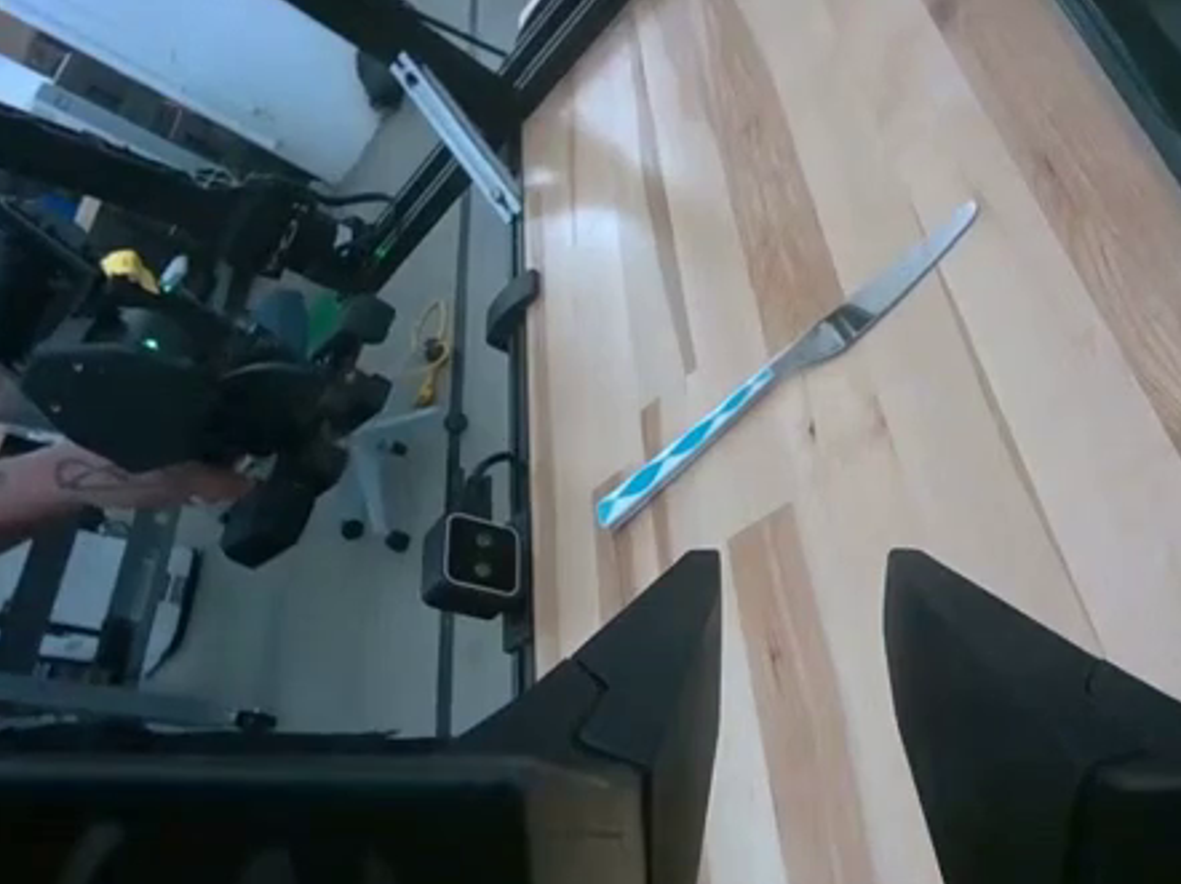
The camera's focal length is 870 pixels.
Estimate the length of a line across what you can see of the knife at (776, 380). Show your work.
Actual size: about 22.6 cm
Opposite edges: (599, 524), (970, 223)
Apparent size = sqrt((970 - 599)^2 + (524 - 223)^2) = 478 px
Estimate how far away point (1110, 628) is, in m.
0.252
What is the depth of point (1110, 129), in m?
0.312
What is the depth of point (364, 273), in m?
0.844
